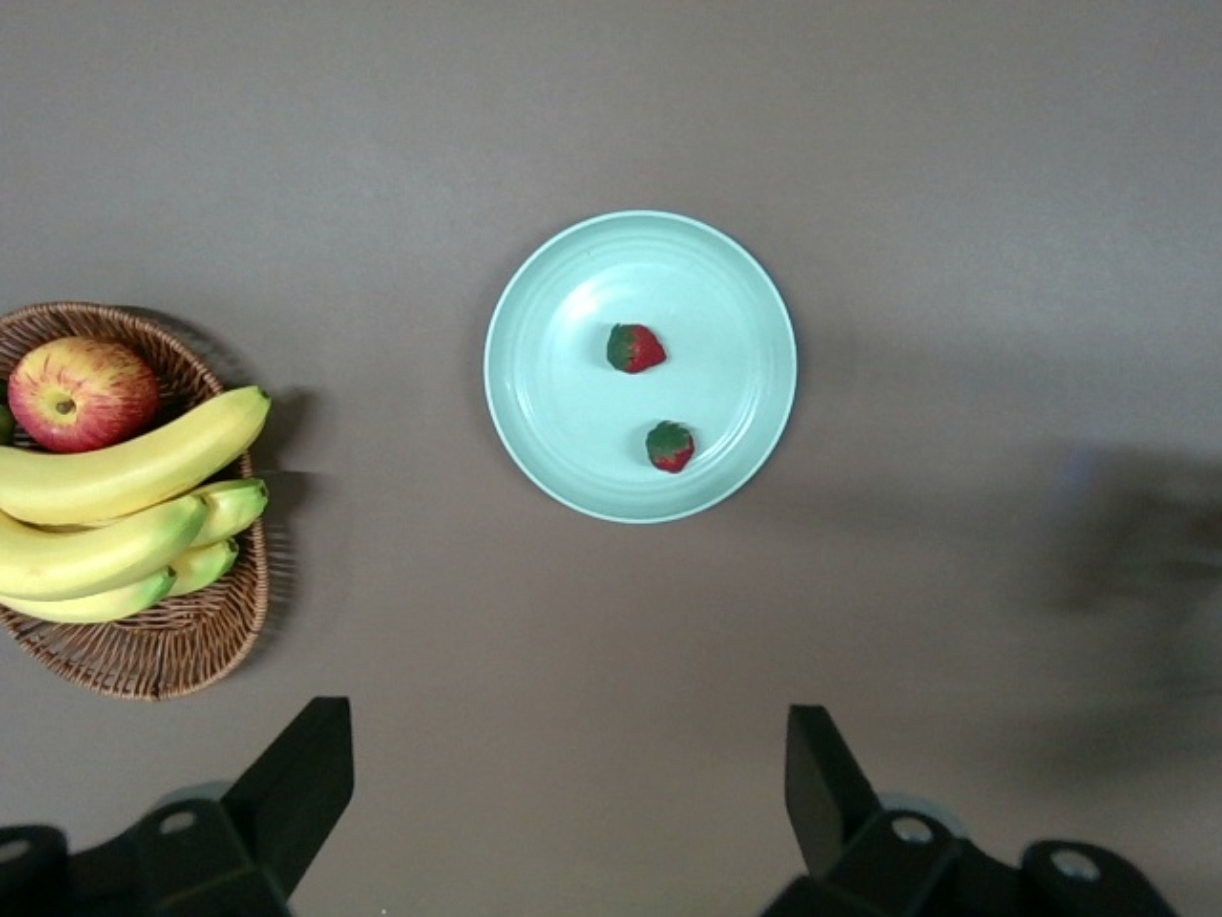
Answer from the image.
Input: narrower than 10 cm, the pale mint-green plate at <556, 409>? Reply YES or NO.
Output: NO
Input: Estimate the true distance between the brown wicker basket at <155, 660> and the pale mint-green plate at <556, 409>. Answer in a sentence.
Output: The direct distance between the brown wicker basket at <155, 660> and the pale mint-green plate at <556, 409> works out to 35.0 cm.
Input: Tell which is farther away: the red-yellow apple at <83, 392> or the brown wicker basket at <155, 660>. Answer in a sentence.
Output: Of the red-yellow apple at <83, 392> and the brown wicker basket at <155, 660>, the one with the larger depth is the brown wicker basket.
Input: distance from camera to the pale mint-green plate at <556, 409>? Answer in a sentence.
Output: The pale mint-green plate at <556, 409> sits 49.5 cm from the camera.
